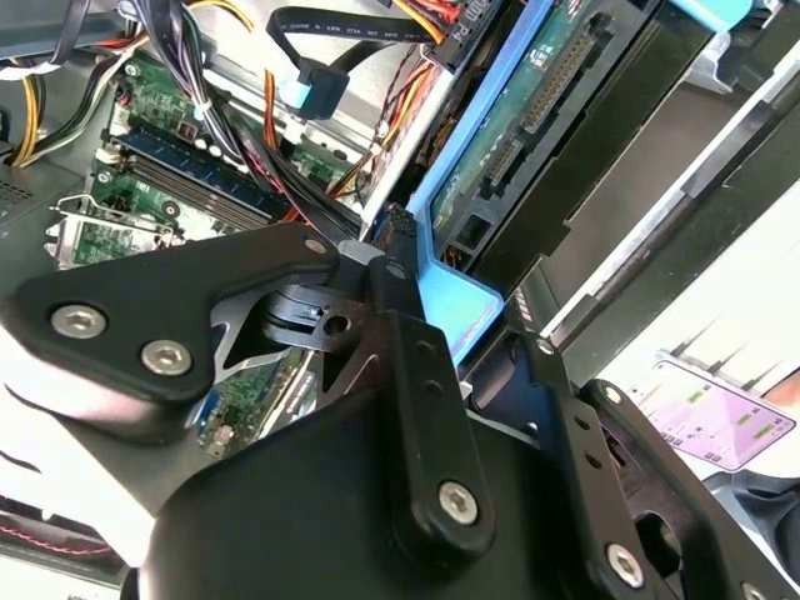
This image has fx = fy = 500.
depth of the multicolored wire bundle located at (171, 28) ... 20.4 cm.
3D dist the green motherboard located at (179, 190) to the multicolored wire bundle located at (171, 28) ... 12.1 cm.
